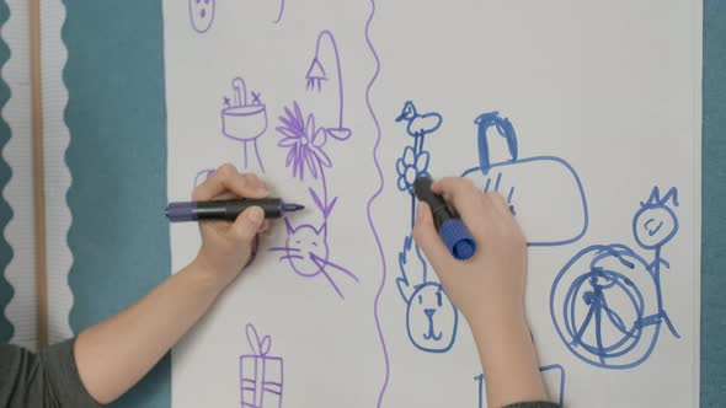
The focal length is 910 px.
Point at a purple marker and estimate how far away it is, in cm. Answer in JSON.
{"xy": [227, 209], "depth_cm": 91.1}
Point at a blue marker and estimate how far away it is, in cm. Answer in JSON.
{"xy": [446, 221], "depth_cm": 80.5}
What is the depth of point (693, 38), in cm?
73.7
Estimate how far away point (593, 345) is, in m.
0.788
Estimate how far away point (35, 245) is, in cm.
118.5
